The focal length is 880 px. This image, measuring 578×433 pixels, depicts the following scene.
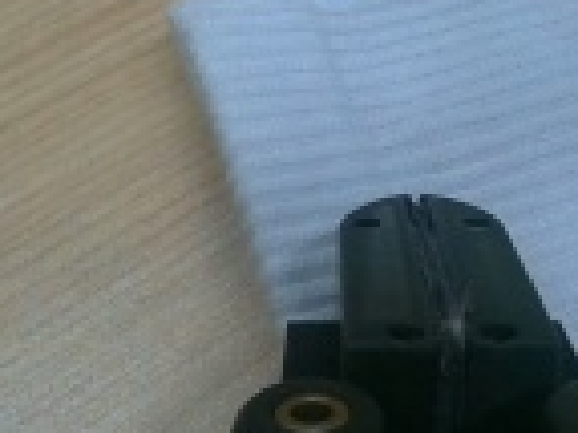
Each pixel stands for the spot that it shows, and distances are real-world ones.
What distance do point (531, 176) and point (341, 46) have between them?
32 mm

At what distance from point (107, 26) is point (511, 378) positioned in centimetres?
9.2

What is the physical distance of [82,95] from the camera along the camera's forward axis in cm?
13.5

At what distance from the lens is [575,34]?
12.5 cm

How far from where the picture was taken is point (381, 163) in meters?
0.109

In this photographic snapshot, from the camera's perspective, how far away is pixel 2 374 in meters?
0.118

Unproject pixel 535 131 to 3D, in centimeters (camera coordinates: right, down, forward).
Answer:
(3.1, -1.1, 10.9)

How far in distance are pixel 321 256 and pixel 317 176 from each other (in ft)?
0.035

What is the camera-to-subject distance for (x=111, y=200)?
12.7 centimetres

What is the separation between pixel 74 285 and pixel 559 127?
6.8cm

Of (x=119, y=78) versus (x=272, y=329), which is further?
(x=119, y=78)

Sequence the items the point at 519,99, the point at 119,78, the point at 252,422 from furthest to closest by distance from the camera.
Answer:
the point at 119,78
the point at 519,99
the point at 252,422

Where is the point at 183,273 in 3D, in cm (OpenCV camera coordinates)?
(-1.4, 0.8, 12.1)

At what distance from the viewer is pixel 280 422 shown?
6.8 centimetres

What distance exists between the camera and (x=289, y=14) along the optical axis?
0.125m

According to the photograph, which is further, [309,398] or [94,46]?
[94,46]

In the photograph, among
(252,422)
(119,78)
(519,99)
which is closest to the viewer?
(252,422)

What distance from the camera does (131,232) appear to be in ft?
0.407

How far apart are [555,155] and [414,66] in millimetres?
23

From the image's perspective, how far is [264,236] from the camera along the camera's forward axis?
0.365 feet

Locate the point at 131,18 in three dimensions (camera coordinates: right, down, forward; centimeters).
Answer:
(-2.4, -3.1, 14.0)

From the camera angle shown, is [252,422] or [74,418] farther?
[74,418]
